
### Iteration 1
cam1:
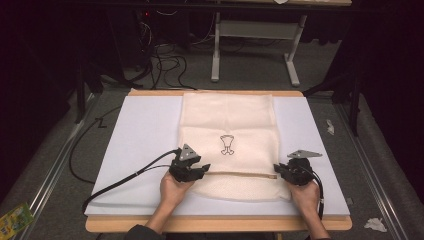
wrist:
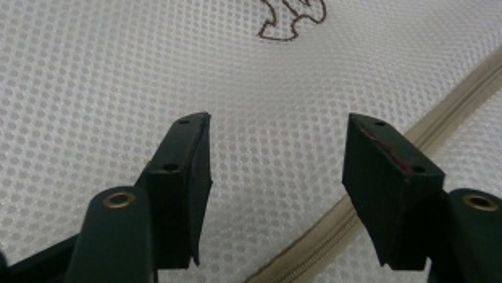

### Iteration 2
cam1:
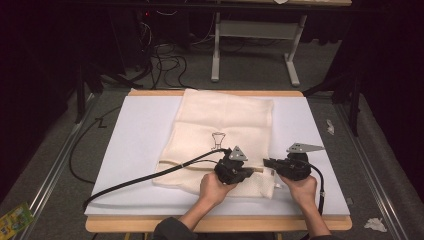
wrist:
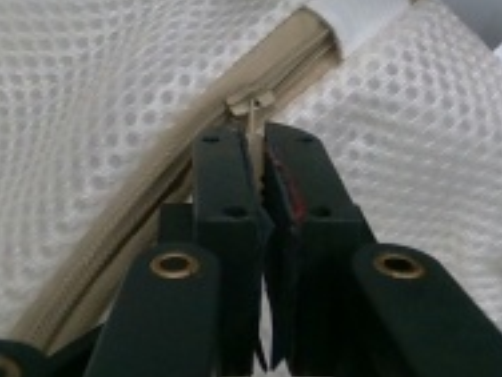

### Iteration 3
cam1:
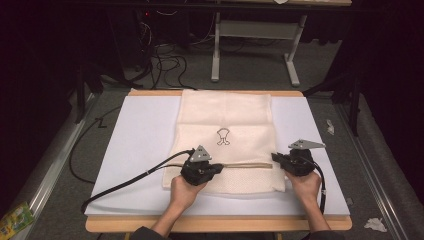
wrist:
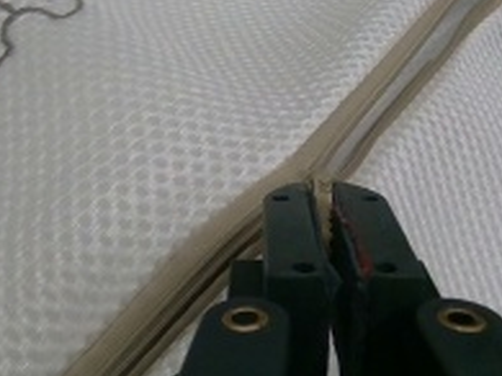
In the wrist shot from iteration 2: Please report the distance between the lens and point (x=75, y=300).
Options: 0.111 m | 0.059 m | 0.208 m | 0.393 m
0.111 m
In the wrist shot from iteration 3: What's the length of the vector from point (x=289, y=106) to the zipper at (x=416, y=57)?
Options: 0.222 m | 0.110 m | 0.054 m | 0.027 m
0.054 m
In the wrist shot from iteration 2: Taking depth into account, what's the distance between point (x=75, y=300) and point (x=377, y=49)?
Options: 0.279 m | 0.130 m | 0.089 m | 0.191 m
0.089 m
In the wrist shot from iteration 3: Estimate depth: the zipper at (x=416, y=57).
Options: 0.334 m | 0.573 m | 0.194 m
0.194 m
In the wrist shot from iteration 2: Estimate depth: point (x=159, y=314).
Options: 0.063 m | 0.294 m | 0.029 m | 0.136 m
0.063 m
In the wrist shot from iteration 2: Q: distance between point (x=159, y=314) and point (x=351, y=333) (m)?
0.026 m.
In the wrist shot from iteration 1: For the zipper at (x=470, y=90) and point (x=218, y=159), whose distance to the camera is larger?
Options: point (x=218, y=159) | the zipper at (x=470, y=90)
the zipper at (x=470, y=90)
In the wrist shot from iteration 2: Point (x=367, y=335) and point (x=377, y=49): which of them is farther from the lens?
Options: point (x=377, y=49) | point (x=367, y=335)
point (x=377, y=49)
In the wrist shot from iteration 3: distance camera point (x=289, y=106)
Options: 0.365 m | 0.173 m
0.173 m
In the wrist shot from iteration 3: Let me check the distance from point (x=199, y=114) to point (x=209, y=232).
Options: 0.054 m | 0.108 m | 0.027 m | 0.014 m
0.054 m
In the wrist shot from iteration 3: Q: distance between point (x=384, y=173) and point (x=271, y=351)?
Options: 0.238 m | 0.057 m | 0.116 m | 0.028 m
0.116 m
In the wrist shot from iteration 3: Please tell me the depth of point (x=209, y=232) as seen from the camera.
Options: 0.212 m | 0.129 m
0.129 m
